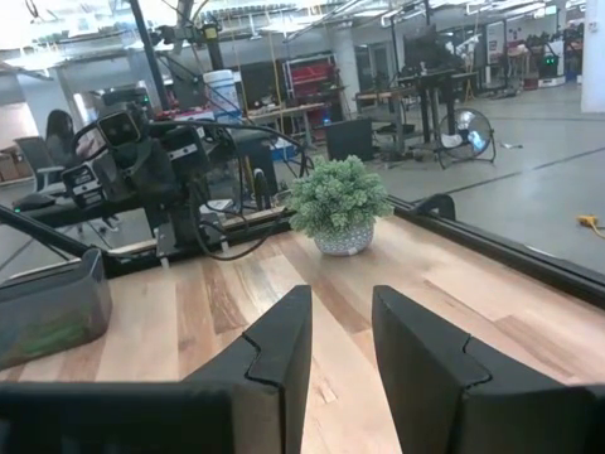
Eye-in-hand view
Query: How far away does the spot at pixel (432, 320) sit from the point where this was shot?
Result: about 0.082 metres
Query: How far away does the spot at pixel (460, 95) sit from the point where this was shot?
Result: about 4.387 metres
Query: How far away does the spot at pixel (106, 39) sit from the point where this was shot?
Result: about 3.713 metres
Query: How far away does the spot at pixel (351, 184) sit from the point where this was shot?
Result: about 0.563 metres
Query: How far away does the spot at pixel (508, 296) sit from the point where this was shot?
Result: about 0.443 metres
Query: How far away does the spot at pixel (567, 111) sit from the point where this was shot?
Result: about 4.440 metres
